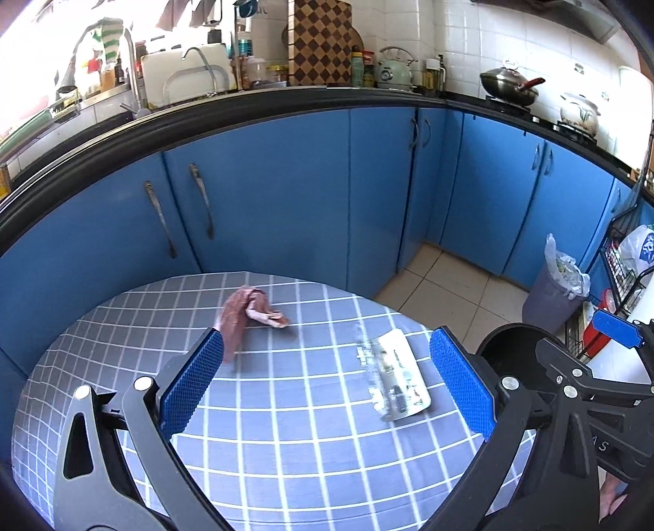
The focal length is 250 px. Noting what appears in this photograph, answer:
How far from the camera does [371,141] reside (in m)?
0.549

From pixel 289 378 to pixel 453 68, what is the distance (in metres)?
1.736

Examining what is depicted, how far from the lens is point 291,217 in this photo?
1.501ft

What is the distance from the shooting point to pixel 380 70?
958mm

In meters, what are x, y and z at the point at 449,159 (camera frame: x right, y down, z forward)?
(0.550, -0.464, 0.969)

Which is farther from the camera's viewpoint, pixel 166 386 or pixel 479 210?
pixel 479 210

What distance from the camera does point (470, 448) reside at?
0.120 meters

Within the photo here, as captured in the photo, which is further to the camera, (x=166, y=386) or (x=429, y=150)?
(x=429, y=150)

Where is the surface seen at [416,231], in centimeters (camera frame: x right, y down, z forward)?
(40.1, -13.9, 107.1)

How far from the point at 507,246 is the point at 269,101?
1137 millimetres

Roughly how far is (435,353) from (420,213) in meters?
1.022

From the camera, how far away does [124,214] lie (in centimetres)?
22.6

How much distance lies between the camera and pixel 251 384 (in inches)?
6.74

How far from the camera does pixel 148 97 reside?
437mm

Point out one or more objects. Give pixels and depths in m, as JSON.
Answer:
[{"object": "blue checked desk", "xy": [286, 449], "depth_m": 0.133}]

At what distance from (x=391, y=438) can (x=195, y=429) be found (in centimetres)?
14.0

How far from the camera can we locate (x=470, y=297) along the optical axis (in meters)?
1.002
